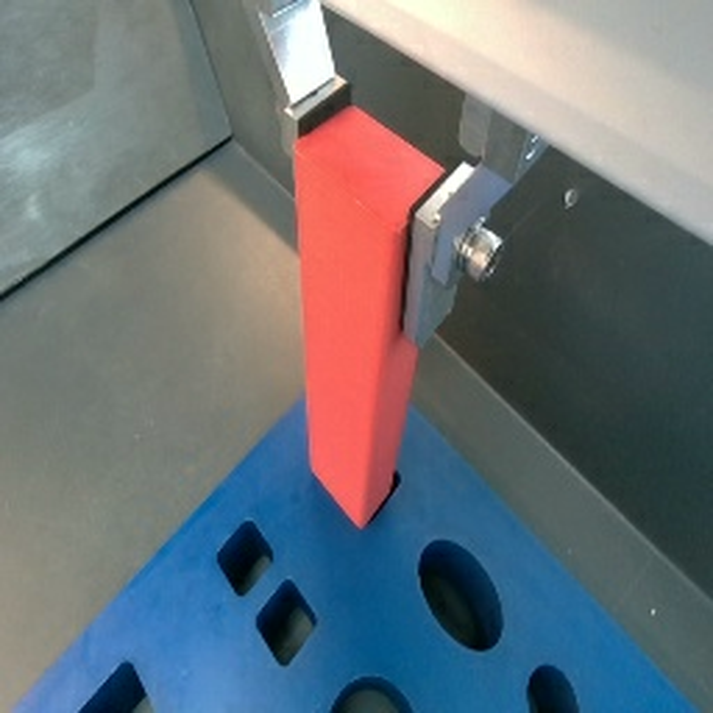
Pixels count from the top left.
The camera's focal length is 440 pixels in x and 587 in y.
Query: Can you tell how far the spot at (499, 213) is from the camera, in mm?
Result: 278mm
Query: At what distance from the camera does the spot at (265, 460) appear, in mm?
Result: 244mm
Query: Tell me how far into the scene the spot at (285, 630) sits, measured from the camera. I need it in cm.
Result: 24.7cm
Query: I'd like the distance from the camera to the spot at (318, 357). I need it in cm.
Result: 16.4cm
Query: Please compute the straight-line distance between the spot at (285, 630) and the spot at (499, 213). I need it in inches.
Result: 9.1in
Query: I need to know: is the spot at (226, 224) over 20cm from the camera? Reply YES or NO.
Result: YES
